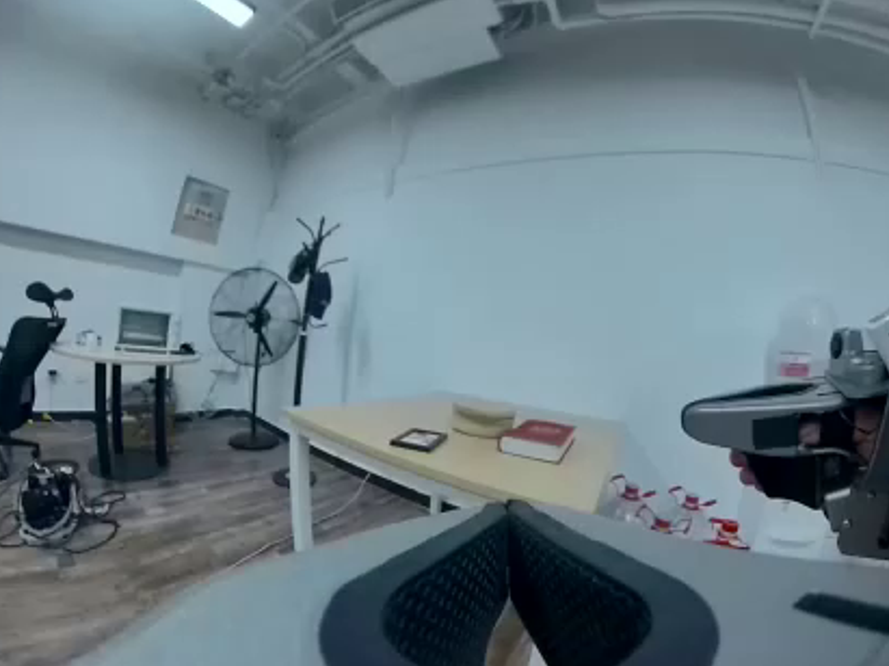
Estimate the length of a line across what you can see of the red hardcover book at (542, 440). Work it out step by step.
Real size ≈ 17.0 cm
Endpoints: (507, 434), (569, 445)
Apparent size = √((569 − 507)² + (445 − 434)²) = 63 px
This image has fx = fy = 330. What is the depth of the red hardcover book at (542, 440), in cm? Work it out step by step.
Depth = focal length × real size ÷ apparent size = 330 × 17.0 ÷ 63 = 89.0 cm
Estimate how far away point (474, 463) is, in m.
0.748
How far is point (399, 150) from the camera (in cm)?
213.0
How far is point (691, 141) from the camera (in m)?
1.345
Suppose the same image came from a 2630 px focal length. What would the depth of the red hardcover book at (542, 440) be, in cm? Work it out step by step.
Depth = focal length × real size ÷ apparent size = 2630 × 17.0 ÷ 63 = 709.7 cm
